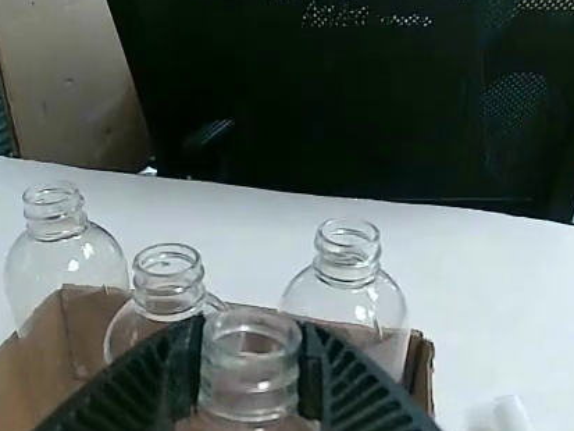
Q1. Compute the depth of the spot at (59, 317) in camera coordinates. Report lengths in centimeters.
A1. 25.1

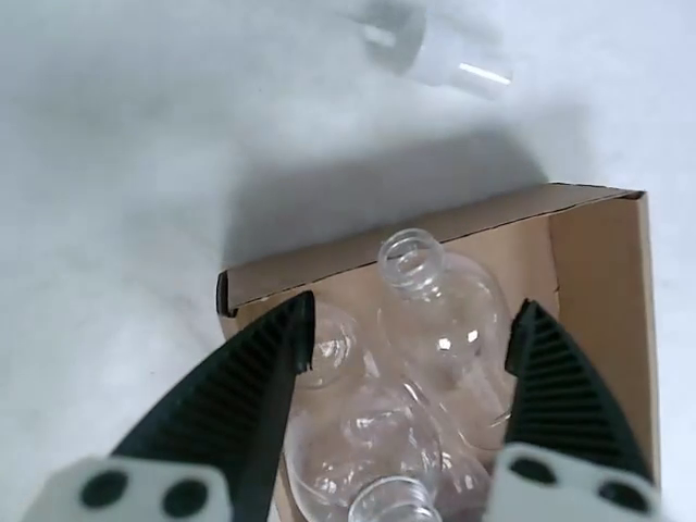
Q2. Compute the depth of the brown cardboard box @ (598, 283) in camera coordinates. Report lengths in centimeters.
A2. 22.6

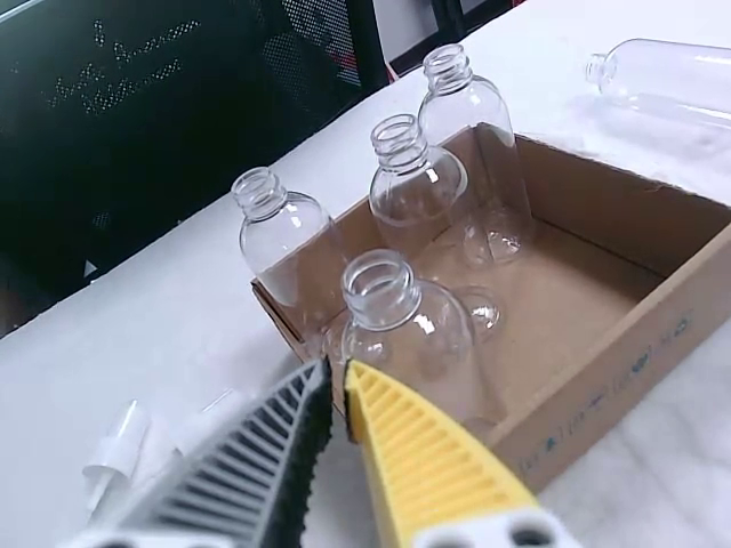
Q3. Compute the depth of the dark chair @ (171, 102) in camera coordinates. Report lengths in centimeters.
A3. 54.5

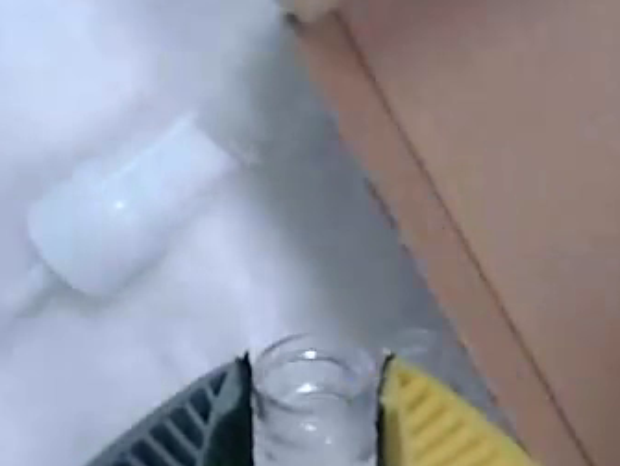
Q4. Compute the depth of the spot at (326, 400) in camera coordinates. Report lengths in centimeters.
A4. 13.7

